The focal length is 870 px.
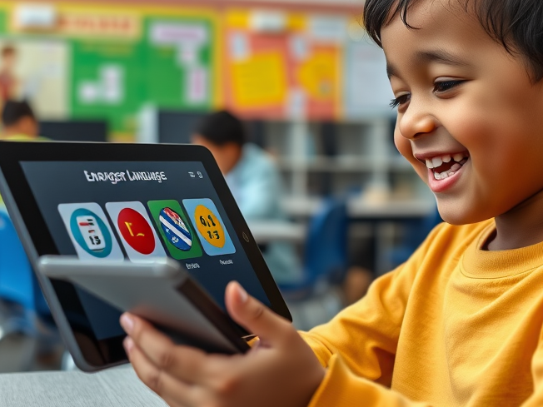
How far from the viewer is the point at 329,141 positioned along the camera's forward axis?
6555 mm

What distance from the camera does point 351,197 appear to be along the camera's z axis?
19.1 feet

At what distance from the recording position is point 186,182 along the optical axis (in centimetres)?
76

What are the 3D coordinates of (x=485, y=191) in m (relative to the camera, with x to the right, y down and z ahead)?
(0.18, -0.01, 0.74)

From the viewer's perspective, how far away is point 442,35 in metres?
0.73

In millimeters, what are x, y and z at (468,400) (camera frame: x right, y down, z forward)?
(165, 166, 730)

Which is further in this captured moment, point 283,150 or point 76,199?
point 283,150

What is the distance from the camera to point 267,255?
3.52 meters

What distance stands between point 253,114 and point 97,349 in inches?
237

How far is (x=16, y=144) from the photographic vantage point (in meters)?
0.66

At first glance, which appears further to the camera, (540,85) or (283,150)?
(283,150)

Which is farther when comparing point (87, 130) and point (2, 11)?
point (2, 11)

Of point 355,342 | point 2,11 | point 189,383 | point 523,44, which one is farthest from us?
point 2,11

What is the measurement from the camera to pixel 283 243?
3.72 m

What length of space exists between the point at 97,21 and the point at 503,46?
19.6ft

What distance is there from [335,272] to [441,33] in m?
3.12

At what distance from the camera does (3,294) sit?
2919mm

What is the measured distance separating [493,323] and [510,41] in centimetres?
24

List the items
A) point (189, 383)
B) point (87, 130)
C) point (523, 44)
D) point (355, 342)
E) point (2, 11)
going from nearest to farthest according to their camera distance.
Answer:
1. point (189, 383)
2. point (523, 44)
3. point (355, 342)
4. point (87, 130)
5. point (2, 11)

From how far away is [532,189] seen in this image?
2.46 ft

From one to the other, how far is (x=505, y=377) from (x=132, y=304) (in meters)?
0.31

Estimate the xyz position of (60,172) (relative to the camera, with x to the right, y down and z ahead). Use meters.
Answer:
(-0.16, -0.02, 0.68)

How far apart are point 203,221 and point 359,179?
5.99 m
